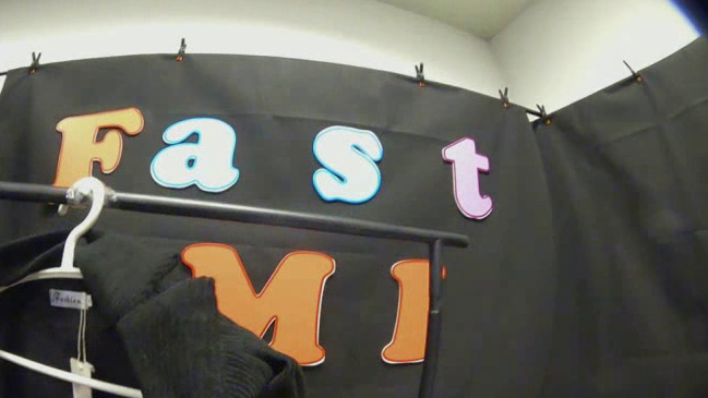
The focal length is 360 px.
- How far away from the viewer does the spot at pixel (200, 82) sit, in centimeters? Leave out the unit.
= 104.3
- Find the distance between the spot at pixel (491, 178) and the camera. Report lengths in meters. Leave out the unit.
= 1.244
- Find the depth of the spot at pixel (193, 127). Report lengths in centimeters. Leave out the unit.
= 95.6
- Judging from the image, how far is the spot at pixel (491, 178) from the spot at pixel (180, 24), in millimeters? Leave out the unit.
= 1974
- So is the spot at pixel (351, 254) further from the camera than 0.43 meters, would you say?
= yes
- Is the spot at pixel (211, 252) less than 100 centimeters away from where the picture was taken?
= yes
